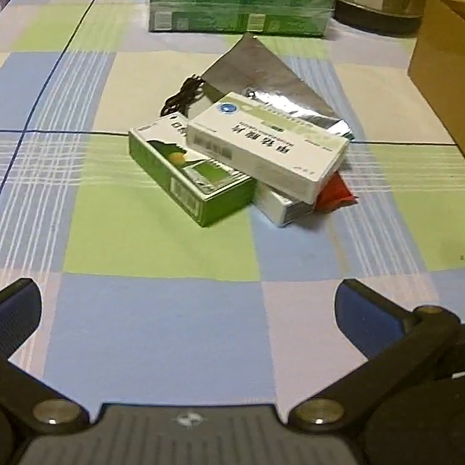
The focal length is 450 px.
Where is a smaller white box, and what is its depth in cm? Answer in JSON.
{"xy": [279, 206], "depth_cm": 34.9}
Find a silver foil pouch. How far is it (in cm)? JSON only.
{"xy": [267, 80], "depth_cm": 42.9}
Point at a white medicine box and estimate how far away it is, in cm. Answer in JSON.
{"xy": [267, 146], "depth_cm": 34.8}
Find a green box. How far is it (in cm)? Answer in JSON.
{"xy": [189, 173], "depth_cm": 35.9}
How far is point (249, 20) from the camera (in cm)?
59.9
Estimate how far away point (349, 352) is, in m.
0.275
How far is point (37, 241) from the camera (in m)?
0.335
